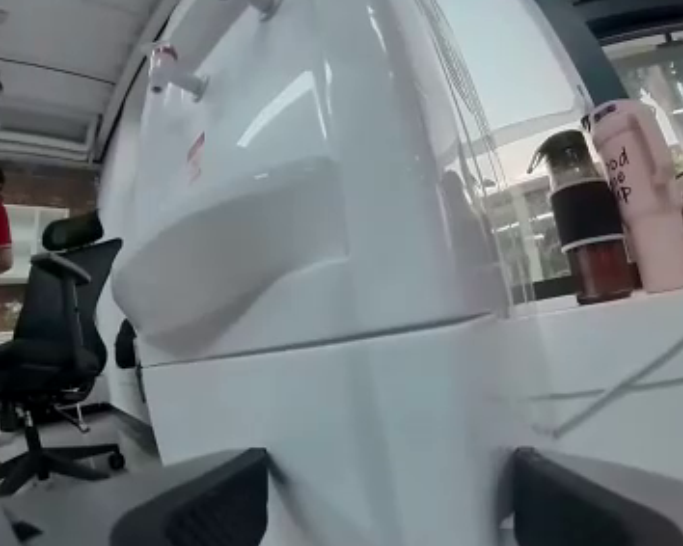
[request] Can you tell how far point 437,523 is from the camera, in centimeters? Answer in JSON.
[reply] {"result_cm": 5.5}
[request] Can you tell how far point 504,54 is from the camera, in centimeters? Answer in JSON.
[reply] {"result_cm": 60.6}
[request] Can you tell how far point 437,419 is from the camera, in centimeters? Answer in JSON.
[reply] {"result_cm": 5.9}
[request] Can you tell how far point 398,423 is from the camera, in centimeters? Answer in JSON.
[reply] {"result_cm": 6.4}
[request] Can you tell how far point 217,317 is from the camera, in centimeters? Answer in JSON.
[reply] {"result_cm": 11.0}
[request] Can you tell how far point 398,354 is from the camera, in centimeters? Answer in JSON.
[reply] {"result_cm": 6.7}
